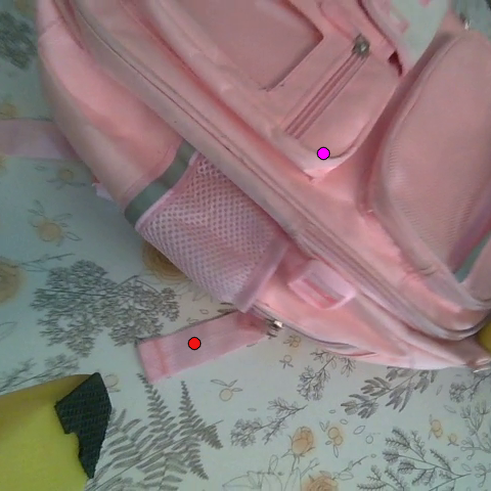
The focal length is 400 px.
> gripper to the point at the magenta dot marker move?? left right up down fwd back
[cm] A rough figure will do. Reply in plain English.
1 cm to the right, 3 cm up and 13 cm forward, gripper frame.
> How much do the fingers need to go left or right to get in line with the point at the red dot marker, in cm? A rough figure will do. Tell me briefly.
Looks like 7 cm to the left.
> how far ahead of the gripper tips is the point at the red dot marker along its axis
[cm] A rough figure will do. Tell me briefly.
14 cm or so.
